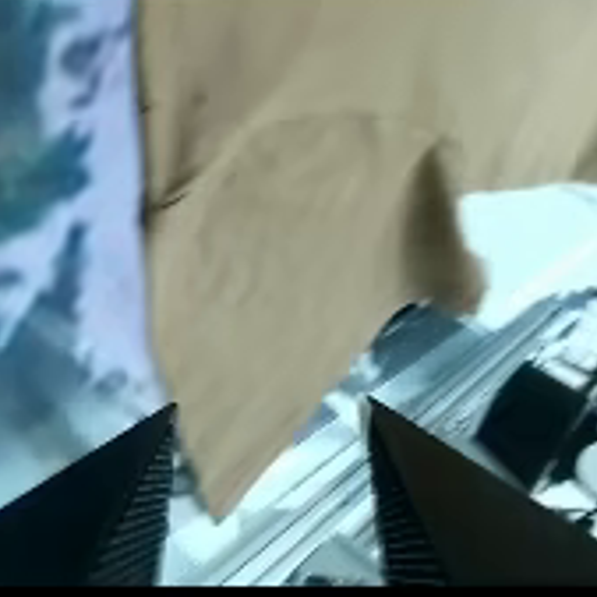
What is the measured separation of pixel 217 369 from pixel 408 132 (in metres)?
0.113

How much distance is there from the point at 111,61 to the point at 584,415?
679 mm

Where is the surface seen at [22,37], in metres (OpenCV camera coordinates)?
(-0.048, -0.046, 0.148)

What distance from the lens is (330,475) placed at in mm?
518

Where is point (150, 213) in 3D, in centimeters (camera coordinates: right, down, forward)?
(-3.6, -2.1, 20.7)

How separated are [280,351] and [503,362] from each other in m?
0.483

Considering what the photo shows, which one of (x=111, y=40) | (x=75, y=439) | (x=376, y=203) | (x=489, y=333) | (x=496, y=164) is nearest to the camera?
(x=111, y=40)

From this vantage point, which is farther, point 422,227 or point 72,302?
point 422,227

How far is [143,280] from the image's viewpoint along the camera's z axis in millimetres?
222

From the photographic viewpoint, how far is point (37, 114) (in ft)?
0.525

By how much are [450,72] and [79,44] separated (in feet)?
0.638

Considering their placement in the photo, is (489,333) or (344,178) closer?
(344,178)

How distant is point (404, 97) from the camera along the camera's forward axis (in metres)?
0.296

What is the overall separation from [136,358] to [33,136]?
0.092 m

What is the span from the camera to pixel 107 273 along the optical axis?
207 mm

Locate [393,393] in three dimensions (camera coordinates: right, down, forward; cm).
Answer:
(6.2, 6.2, 55.2)

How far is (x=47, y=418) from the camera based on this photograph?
22.1cm

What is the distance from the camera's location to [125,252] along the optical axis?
0.683ft

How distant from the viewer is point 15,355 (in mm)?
195

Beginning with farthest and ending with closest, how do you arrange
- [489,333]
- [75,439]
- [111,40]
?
[489,333] → [75,439] → [111,40]

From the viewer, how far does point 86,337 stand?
0.215 m

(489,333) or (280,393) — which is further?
(489,333)

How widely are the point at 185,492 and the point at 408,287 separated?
15.0 cm
